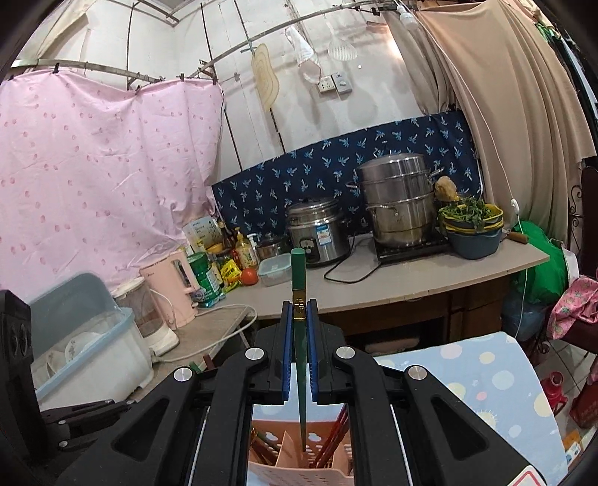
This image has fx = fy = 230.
> The spot at pixel (339,105) is how far from the camera? In centimetres, please. Roughly is fine.
The spot at pixel (339,105) sits about 106 cm away.
> Is the spot at pixel (153,310) nearer the camera than the spot at pixel (357,376) is? (yes/no)
no
> What depth does the camera see the spot at pixel (333,392) at? In centimetres, please. Roughly is fine.
About 6 cm from the camera.
> The spot at pixel (345,424) and the spot at pixel (352,247): which one is nearer to the camera?
The spot at pixel (345,424), I think.
